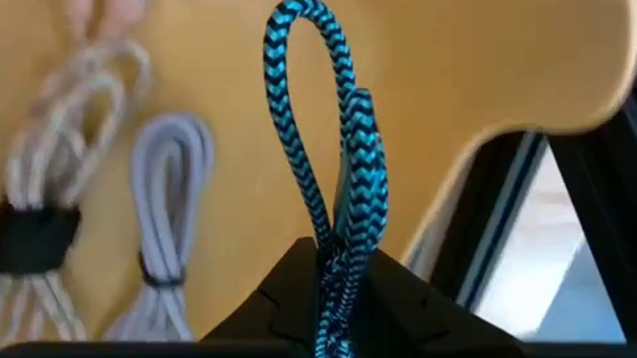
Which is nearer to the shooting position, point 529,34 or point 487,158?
point 529,34

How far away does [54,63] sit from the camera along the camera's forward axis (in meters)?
0.109

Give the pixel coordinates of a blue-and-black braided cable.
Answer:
(321,138)

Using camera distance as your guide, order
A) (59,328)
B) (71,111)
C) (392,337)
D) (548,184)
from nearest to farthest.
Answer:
(392,337) < (71,111) < (59,328) < (548,184)

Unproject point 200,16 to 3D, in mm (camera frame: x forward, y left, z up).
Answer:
(124, 35, 48)

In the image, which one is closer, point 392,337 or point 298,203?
point 392,337

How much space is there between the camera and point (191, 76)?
13.0 centimetres

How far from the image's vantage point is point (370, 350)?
7.6 centimetres

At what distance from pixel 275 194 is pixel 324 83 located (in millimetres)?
45

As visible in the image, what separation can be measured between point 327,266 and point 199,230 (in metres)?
0.080

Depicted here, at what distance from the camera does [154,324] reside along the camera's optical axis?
0.149m

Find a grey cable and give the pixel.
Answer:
(171, 198)

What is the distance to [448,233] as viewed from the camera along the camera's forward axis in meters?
0.225

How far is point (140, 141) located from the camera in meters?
0.124

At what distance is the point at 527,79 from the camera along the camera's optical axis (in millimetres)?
114

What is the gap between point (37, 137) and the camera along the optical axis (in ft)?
0.340

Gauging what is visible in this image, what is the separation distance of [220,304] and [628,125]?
0.146 m

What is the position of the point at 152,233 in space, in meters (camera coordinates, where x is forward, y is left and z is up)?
(0.134, 0.055, -0.018)

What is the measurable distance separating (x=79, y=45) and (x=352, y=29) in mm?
84
